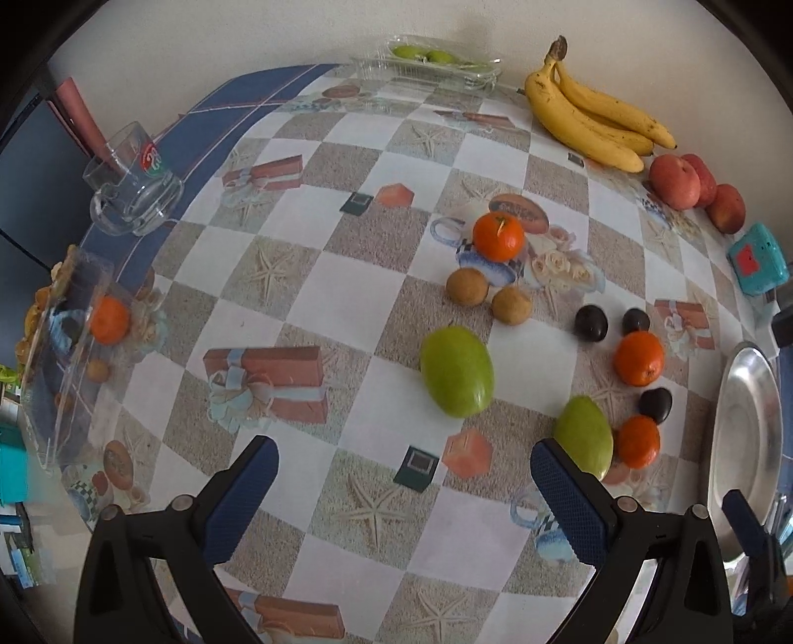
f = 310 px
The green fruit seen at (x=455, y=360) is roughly 37 millimetres across.
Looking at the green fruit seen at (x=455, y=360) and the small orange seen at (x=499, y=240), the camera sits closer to the green fruit.
